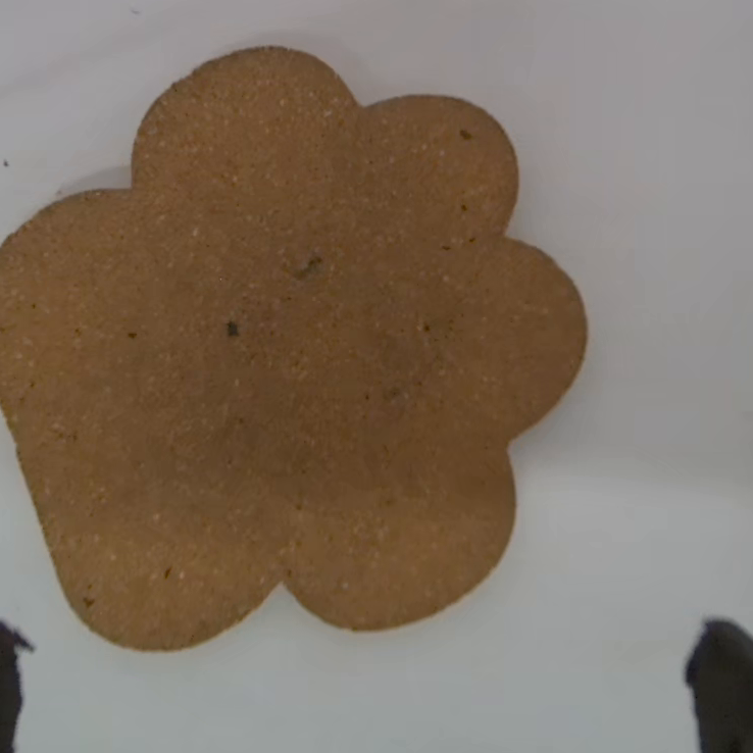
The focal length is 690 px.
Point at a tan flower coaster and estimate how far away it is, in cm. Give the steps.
Position in the image: (274, 337)
Edges: (194, 71), (383, 626)
Span in pixels = √((383 − 194)² + (626 − 71)²) = 586 px
Actual span ≈ 11.4 cm
Distance from the camera = focal length × actual span ÷ span in pixels = 690 × 11.4 ÷ 586 = 13.4 cm
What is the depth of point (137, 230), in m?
0.144
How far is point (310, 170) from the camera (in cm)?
14.7
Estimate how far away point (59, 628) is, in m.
0.140
